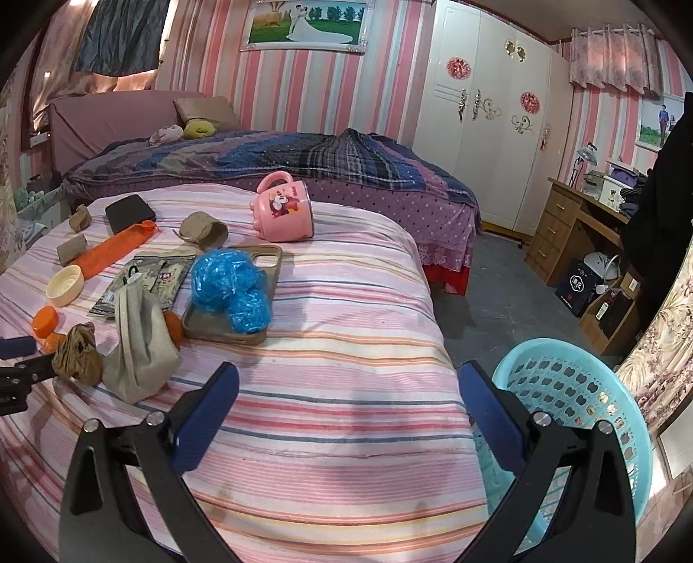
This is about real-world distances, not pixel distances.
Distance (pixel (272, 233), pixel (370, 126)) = 2.63 m
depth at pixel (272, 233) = 0.32 m
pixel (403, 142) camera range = 2.44 m
